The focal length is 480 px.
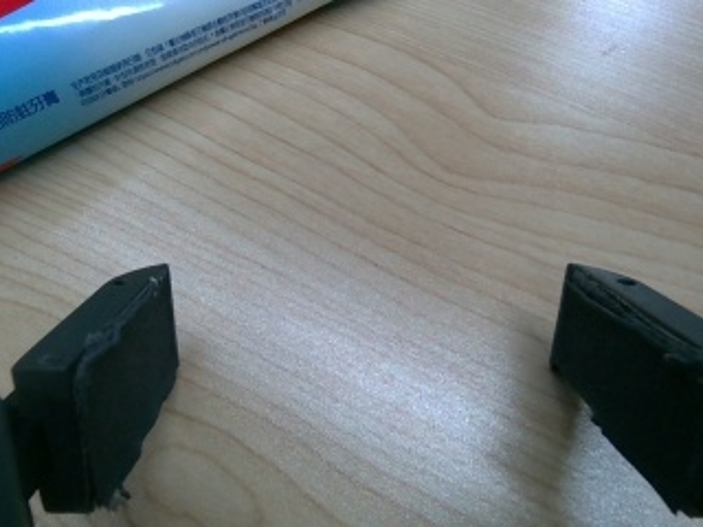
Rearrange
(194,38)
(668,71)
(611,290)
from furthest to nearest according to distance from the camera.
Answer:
(668,71)
(194,38)
(611,290)

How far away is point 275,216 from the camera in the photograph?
0.396ft

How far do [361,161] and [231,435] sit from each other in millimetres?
77

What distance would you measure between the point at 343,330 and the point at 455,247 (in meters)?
0.04

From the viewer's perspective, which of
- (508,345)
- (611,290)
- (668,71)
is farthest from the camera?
(668,71)

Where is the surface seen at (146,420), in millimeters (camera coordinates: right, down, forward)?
(-33, 25, 74)

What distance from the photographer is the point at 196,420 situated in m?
0.10

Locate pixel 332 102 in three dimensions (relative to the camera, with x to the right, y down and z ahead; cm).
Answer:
(-0.6, -4.8, 14.0)

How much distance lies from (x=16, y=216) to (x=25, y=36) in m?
0.04

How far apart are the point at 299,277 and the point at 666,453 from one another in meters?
0.07

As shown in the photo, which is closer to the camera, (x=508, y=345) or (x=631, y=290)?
(x=631, y=290)

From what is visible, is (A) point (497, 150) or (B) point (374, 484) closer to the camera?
(B) point (374, 484)

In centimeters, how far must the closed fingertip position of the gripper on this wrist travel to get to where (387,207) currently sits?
2.5

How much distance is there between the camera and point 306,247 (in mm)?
117

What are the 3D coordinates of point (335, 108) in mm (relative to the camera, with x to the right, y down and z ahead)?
(-5, -45, 139)

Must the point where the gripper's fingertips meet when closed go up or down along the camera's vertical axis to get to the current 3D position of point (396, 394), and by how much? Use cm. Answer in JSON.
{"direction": "down", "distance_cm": 2.1}

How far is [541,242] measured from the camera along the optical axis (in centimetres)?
12.1

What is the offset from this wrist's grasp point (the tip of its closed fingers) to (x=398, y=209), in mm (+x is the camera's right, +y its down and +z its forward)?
(10, -20, 11)

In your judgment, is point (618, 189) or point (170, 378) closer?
point (170, 378)

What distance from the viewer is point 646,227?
124 millimetres

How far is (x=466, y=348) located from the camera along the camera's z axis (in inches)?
4.20

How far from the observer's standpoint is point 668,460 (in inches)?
2.59

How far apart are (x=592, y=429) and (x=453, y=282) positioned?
41 mm

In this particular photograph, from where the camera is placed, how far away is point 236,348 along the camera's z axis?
0.342 ft

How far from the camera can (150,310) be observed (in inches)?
3.01

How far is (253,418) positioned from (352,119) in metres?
0.09

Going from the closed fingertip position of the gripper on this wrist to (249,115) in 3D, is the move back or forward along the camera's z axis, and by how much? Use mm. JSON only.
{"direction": "forward", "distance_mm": 24}
